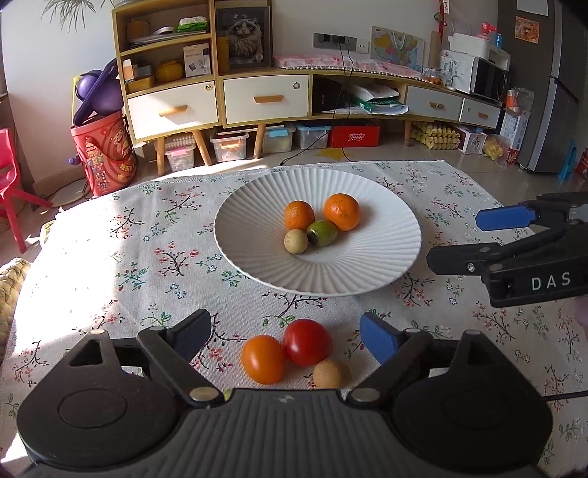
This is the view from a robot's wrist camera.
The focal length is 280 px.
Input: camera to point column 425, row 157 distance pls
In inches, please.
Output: 53.0 inches.
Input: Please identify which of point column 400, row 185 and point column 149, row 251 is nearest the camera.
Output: Point column 149, row 251.
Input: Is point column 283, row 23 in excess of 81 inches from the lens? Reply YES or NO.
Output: NO.
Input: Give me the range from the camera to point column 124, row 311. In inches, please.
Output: 9.1 inches.
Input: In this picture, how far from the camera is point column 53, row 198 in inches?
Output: 41.3 inches.
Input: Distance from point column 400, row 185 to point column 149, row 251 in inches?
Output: 15.4 inches.
